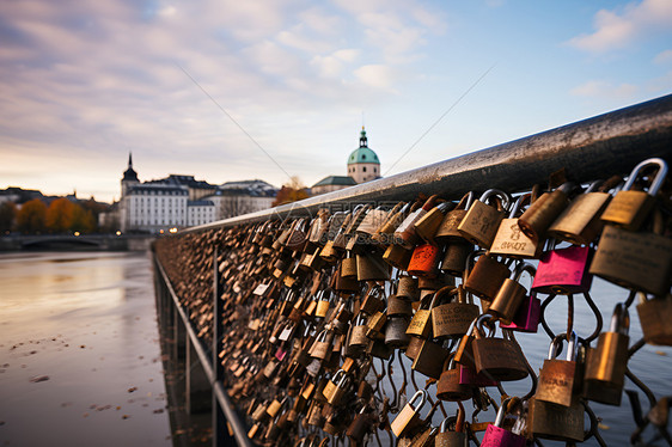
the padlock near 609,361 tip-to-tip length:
2.7 inches
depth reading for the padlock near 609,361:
15.9 inches
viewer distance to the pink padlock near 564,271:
17.8 inches
